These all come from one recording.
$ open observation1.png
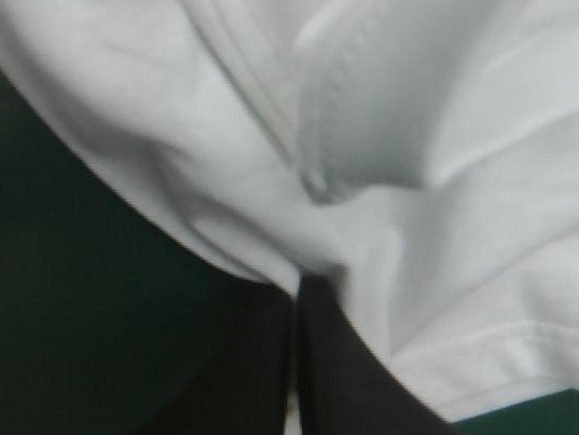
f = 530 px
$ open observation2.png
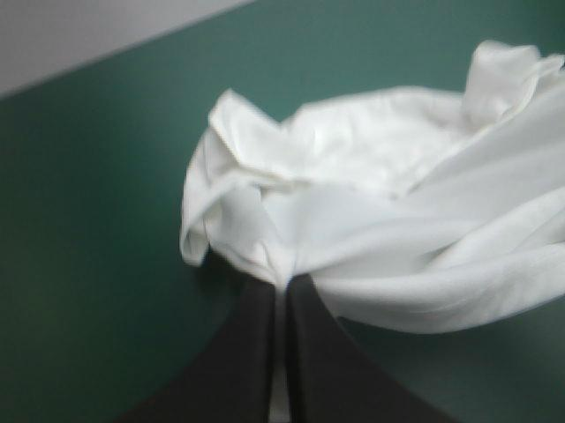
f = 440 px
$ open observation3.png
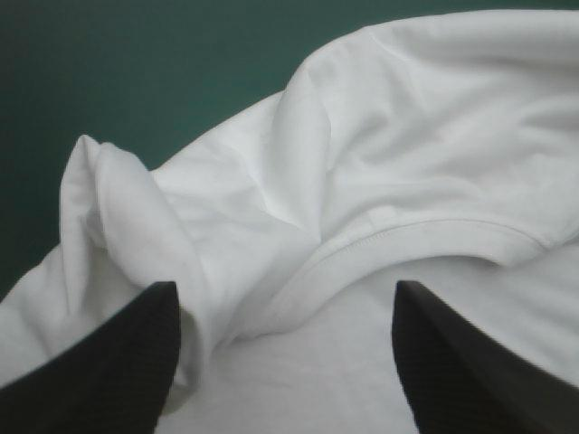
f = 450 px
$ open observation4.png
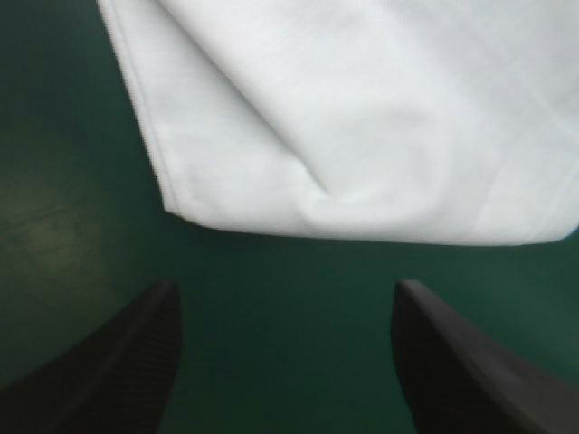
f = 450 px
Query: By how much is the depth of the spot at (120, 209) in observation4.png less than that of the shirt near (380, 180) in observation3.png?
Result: 95 millimeters
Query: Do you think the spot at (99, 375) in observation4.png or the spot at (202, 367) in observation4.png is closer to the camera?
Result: the spot at (99, 375) in observation4.png
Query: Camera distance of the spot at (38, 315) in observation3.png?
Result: 206 millimeters
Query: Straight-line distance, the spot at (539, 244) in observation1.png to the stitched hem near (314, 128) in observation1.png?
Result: 66 millimeters
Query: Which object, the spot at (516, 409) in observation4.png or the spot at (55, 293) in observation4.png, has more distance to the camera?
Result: the spot at (55, 293) in observation4.png
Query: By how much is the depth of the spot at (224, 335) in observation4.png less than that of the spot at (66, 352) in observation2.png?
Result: 251 millimeters
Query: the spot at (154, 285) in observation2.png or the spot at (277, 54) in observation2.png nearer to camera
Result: the spot at (154, 285) in observation2.png
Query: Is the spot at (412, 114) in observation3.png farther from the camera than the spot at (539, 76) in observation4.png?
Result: yes
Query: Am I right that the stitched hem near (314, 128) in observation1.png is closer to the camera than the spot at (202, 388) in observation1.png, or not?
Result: no
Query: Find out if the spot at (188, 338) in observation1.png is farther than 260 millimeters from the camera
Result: no
